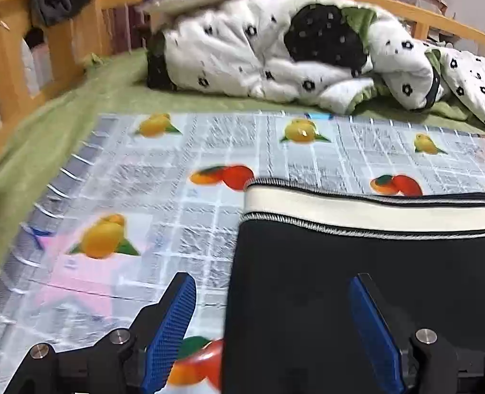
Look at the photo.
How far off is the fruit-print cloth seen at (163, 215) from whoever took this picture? 330 mm
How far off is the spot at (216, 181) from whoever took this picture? 375 mm
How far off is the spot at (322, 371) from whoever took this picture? 174 mm
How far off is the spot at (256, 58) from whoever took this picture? 548 mm
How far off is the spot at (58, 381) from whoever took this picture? 57 mm
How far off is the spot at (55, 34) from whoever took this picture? 583 mm
